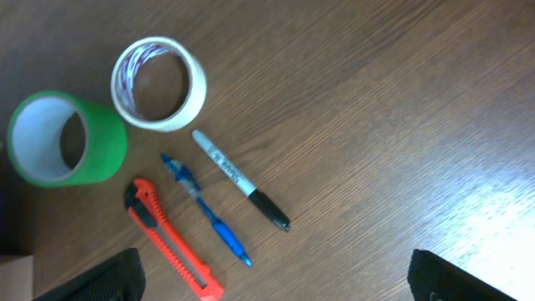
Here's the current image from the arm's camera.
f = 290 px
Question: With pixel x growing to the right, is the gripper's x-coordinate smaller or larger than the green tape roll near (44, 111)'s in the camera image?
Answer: larger

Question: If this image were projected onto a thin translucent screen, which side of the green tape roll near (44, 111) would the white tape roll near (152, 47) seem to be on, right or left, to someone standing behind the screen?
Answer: left

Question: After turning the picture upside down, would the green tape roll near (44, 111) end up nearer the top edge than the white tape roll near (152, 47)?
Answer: yes

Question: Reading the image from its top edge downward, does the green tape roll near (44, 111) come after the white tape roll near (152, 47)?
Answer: yes

